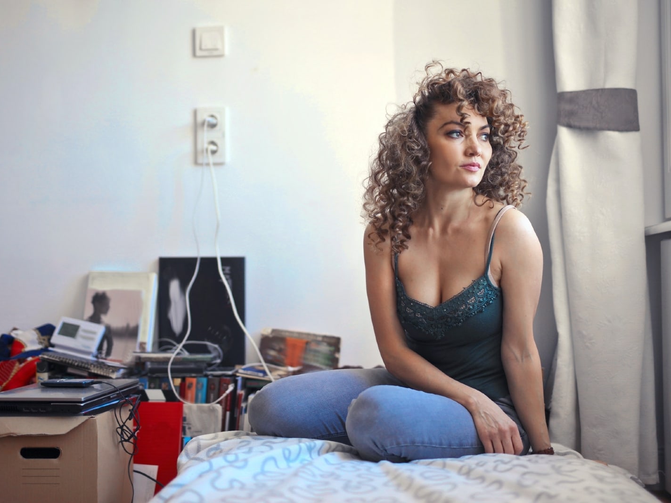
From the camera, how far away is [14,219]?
2.11 metres

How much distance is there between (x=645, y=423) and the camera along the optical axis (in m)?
1.67

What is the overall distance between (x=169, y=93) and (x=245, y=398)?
1.12m

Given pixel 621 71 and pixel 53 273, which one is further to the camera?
pixel 53 273

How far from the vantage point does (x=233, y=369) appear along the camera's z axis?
6.35 ft

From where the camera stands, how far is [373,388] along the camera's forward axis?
1148mm

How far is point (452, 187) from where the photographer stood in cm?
137

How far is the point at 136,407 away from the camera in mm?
1552

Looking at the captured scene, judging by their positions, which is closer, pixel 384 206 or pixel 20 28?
pixel 384 206

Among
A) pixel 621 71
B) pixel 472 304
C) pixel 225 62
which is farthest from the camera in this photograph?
pixel 225 62

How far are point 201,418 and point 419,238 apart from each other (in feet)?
3.08

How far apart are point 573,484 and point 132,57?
6.42 feet

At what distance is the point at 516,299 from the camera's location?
4.06ft

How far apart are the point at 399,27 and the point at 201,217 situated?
37.8 inches

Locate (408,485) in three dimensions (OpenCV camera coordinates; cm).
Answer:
(11, 36, 89)

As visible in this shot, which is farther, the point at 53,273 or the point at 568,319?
the point at 53,273

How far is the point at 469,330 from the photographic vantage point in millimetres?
1257

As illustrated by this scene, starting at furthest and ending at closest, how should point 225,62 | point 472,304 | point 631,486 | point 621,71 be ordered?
point 225,62 → point 621,71 → point 472,304 → point 631,486

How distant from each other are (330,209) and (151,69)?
83 cm

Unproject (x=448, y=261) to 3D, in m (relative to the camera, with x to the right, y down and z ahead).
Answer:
(0.26, 0.02, 1.32)

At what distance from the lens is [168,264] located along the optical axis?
6.71 feet

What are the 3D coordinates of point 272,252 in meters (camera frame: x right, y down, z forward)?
(-0.22, 0.00, 2.05)

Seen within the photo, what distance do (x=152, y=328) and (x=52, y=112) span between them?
2.92 ft
